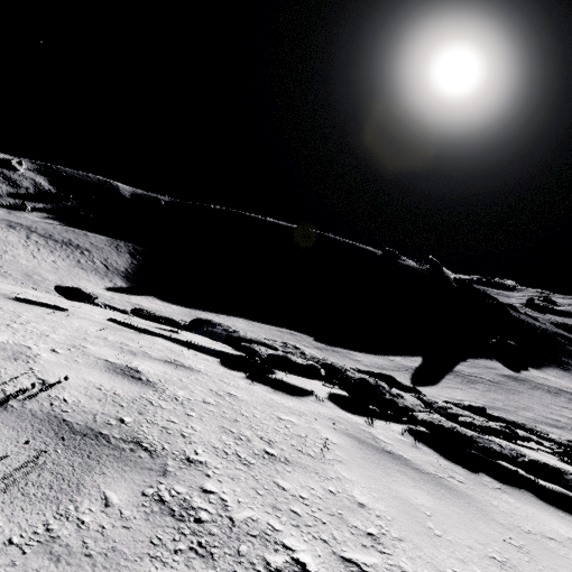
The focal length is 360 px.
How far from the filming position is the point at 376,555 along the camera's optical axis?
1778 millimetres

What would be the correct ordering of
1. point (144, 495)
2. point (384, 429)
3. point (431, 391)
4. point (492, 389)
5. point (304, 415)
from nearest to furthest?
point (144, 495)
point (304, 415)
point (384, 429)
point (431, 391)
point (492, 389)

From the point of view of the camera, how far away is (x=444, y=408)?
8.46 meters

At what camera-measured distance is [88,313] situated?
6.52 metres

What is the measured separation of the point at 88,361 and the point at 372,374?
8.67 metres

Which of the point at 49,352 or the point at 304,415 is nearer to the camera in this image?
the point at 49,352

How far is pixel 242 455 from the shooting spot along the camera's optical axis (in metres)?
2.25

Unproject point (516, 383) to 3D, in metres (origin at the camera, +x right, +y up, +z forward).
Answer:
(32.97, -14.07, 54.22)

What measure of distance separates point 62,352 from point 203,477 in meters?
1.81

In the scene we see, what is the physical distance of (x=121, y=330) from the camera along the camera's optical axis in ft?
18.4

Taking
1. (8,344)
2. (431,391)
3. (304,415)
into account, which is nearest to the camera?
(8,344)

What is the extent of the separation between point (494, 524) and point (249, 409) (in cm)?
193

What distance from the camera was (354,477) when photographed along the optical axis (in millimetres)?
2540

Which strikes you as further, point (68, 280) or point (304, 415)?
point (68, 280)

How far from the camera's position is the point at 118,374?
113 inches

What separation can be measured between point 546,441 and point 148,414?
55.5 ft

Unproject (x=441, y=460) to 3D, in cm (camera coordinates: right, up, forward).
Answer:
(155, -177, 376)

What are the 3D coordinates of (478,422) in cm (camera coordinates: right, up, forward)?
(367, -263, 721)

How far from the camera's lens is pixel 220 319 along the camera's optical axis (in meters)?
57.4

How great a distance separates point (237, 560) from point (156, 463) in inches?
26.0

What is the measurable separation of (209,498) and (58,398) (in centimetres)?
115

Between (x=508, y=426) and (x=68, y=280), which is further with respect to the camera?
(x=68, y=280)

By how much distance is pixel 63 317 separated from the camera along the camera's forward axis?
193 inches
